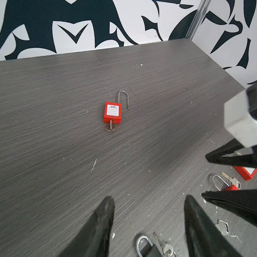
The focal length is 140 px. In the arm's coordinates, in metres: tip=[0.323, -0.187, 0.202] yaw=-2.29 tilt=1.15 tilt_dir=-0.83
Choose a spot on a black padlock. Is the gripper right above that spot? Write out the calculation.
Black padlock: pixel (145, 244)
Where the gripper would land: (117, 229)
Gap right in the picture: about 0.050 m
Gap up in the picture: about -0.019 m
Picture right, in the arm's axes = (cos(yaw), sin(yaw)) = (cos(-2.29), sin(-2.29)) = (-0.659, -0.752)
Picture up, in the arm's axes = (-sin(yaw), cos(yaw)) = (0.752, -0.659)
Move = gap right * picture right + gap up * picture up = 0.050 * (-0.659, -0.752) + (-0.019) * (0.752, -0.659) = (-0.047, -0.025) m
New position = tip + move = (0.323, -0.187) + (-0.047, -0.025) = (0.276, -0.212) m
Length of the move = sqrt((-0.047)^2 + (-0.025)^2) = 0.053 m
Lined up (within 0.02 m)? 0.053 >= 0.02, so no
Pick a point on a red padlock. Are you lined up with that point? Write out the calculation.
Red padlock: pixel (112, 112)
Where the gripper would land: (117, 229)
Gap right in the picture: about -0.039 m
Gap up in the picture: about 0.208 m
Picture right, in the arm's axes = (cos(yaw), sin(yaw)) = (cos(-2.29), sin(-2.29)) = (-0.659, -0.752)
Picture up, in the arm's axes = (-sin(yaw), cos(yaw)) = (0.752, -0.659)
Move = gap right * picture right + gap up * picture up = -0.039 * (-0.659, -0.752) + 0.208 * (0.752, -0.659) = (0.182, -0.108) m
New position = tip + move = (0.323, -0.187) + (0.182, -0.108) = (0.505, -0.295) m
Length of the move = sqrt(0.182^2 + (-0.108)^2) = 0.212 m
Lined up (within 0.02 m)? 0.212 >= 0.02, so no
